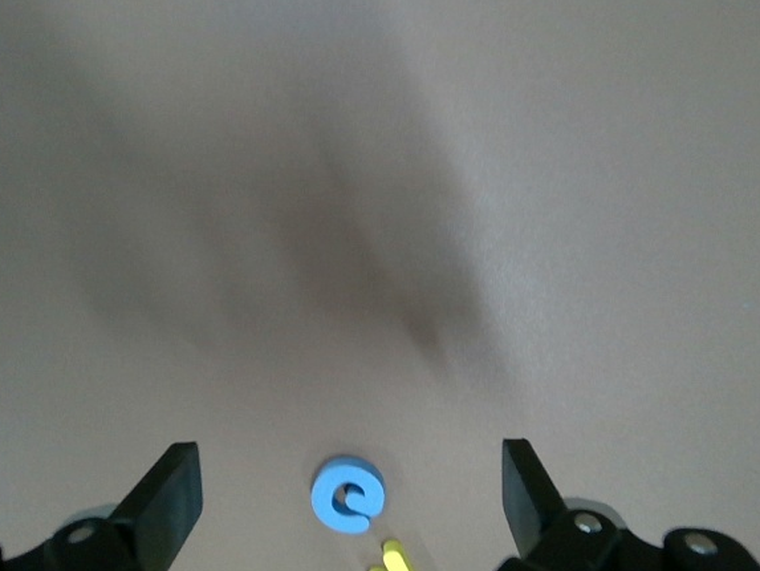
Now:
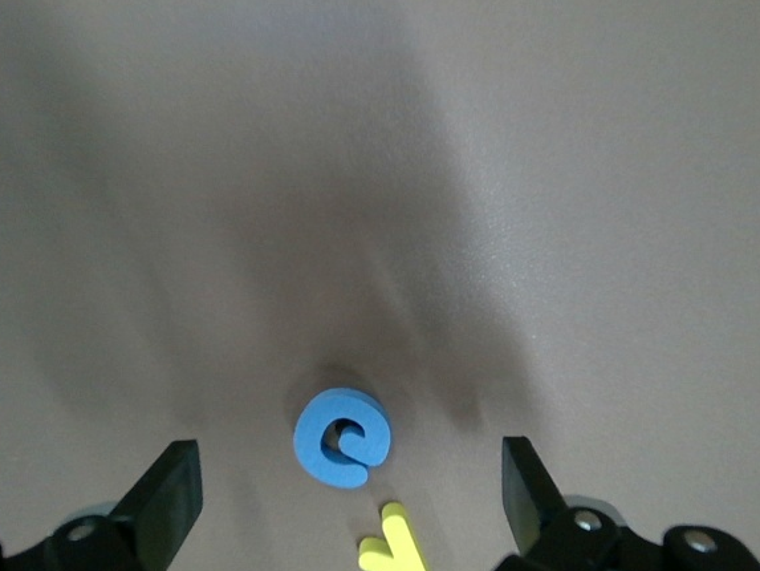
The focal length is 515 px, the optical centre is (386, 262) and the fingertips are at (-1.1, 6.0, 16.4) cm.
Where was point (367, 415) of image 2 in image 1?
[365, 479]
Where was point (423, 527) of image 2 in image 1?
[417, 558]
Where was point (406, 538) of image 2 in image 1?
[403, 569]
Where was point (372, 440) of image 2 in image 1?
[370, 497]
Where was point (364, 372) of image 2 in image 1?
[362, 445]
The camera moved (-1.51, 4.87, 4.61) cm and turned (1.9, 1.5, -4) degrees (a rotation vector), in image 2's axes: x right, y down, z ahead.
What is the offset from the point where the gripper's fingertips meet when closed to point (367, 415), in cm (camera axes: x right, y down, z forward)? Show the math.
Match in image 1: (365, 479)
Lens distortion: small
Corrected for the turn = (365, 479) rotated by (-1.9, -1.5, 4) degrees = (335, 497)
Parallax in y = 497 - 415 = 82 px
Pixels from centre = 497 - 262 = 235 px
Depth = (focal length * move down - pixels from centre * move ahead) / parallax = (515 * 4.87 - 235 * 4.61) / 82 = (2508.05 - 1083.35) / 82 = 1424.7 / 82 = 17.4 cm
Right of the camera = (x - centre x) * depth / focal length = (367 - 386) * 17.4 / 515 = -0.6 cm
Down from the camera = (y - centre y) * depth / focal length = (415 - 262) * 17.4 / 515 = 5.2 cm
Offset = (right, down, depth) - fingertips = (-0.6, 5.2, 17.4) - (-1.1, 6.0, 16.4) = (0.5, -0.8, 1.0) cm
Is that point where the fingertips would close? maybe
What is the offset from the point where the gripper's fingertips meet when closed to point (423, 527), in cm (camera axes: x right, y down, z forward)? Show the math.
Match in image 1: (417, 558)
Lens distortion: small
Corrected for the turn = (417, 558) rotated by (-1.9, -1.5, 4) degrees = (382, 582)
Parallax in y = 582 - 527 = 55 px
Pixels from centre = 582 - 262 = 320 px
Depth = (focal length * move down - pixels from centre * move ahead) / parallax = (515 * 4.87 - 320 * 4.61) / 55 = (2508.05 - 1475.2) / 55 = 1032.85 / 55 = 18.8 cm
Right of the camera = (x - centre x) * depth / focal length = (423 - 386) * 18.8 / 515 = 1.4 cm
Down from the camera = (y - centre y) * depth / focal length = (527 - 262) * 18.8 / 515 = 9.7 cm
Offset = (right, down, depth) - fingertips = (1.4, 9.7, 18.8) - (-1.1, 6.0, 16.4) = (2.5, 3.7, 2.4) cm
Is that point where the fingertips would close? no
